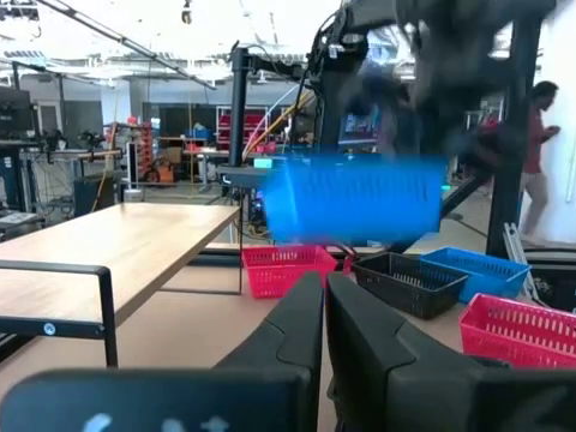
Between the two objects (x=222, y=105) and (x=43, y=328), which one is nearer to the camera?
(x=43, y=328)

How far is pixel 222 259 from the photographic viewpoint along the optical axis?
30.46 inches

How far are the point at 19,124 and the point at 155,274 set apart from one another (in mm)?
3588

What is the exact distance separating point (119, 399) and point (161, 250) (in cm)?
39.9

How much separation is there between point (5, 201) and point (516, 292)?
3850 millimetres

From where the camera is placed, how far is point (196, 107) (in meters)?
3.98

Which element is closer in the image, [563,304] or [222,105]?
[563,304]

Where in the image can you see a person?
(534, 144)

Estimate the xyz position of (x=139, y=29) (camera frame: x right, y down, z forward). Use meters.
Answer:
(-1.481, -1.864, 3.871)

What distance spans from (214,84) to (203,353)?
3.94 metres

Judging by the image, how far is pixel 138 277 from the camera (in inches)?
13.14

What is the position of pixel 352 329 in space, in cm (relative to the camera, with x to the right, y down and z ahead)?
(1.2, 2.2, 7.4)

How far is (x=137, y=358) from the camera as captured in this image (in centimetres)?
47.6

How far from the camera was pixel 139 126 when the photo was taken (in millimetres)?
3950

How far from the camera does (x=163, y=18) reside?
3833mm

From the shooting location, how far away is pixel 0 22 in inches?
150.71

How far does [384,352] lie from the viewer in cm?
6.2

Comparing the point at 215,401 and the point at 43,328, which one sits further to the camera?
the point at 43,328
